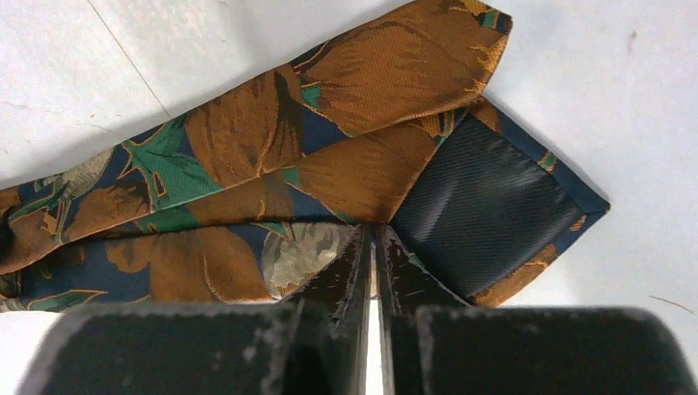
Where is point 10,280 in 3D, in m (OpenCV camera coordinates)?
(-0.157, 0.038, 0.202)

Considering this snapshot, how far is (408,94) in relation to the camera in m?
0.118

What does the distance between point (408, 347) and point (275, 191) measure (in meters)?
0.121

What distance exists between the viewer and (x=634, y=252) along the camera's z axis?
134 mm

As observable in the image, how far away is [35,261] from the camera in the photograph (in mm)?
186

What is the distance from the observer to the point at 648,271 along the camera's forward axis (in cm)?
13.6

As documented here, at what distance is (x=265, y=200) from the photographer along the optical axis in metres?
0.159

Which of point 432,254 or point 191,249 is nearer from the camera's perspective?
point 432,254

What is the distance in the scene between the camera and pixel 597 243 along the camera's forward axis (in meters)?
0.137

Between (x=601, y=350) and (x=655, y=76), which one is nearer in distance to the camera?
(x=601, y=350)

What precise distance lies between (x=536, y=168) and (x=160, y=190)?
133 millimetres

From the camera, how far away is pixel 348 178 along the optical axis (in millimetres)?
144

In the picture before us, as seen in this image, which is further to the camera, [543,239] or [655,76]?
[543,239]

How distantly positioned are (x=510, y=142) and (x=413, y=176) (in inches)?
1.26

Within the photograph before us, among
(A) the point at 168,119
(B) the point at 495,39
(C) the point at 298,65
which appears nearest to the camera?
(B) the point at 495,39

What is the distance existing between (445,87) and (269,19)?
0.063 meters

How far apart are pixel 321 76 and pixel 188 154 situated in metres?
0.059

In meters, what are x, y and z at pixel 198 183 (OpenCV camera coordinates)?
(-0.054, -0.005, 0.154)

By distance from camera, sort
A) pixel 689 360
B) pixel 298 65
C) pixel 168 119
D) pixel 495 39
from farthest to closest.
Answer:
pixel 168 119 → pixel 298 65 → pixel 495 39 → pixel 689 360

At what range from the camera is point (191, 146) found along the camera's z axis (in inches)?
6.03

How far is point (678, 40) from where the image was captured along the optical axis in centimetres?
10.4

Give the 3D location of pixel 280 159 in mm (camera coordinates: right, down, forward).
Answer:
(-22, -12, 138)

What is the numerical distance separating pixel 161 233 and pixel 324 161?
8.2cm
